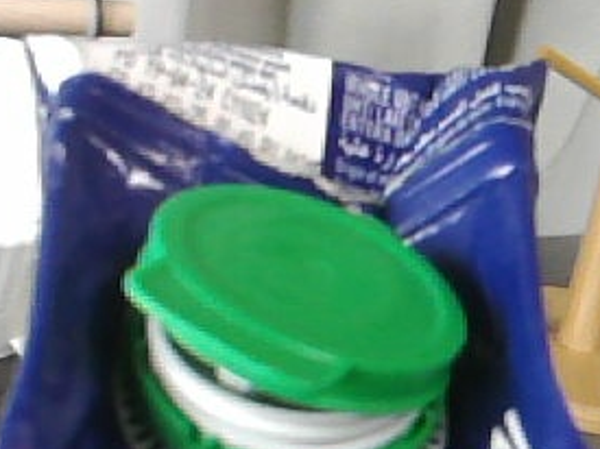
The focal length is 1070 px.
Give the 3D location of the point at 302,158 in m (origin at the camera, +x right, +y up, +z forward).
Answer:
(0.000, 0.006, 0.101)

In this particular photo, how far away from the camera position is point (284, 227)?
3.55 inches

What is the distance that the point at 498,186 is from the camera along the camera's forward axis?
9.3cm

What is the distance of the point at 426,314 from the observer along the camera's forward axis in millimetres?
85

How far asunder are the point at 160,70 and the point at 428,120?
0.03 m

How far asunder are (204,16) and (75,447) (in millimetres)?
522

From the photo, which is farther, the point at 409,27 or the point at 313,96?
the point at 409,27

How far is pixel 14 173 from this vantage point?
1.082 ft

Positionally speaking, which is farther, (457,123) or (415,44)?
(415,44)

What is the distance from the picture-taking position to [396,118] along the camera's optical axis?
0.334 feet

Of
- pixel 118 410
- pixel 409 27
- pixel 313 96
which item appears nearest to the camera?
pixel 118 410

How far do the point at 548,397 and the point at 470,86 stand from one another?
31mm

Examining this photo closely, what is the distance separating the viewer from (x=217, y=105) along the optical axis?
99mm

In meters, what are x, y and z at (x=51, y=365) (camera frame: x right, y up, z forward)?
(-0.017, -0.010, 0.076)

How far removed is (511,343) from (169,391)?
0.03m

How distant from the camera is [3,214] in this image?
0.32 metres

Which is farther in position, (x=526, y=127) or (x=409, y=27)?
(x=409, y=27)

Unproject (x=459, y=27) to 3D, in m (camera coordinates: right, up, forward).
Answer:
(0.089, 0.111, 0.601)

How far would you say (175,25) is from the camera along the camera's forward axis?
1.781 feet

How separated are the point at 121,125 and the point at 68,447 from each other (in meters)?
0.03

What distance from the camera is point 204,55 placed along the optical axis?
101 millimetres

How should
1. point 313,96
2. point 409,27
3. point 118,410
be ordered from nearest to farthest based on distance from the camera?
point 118,410 → point 313,96 → point 409,27

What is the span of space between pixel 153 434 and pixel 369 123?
3.7 centimetres
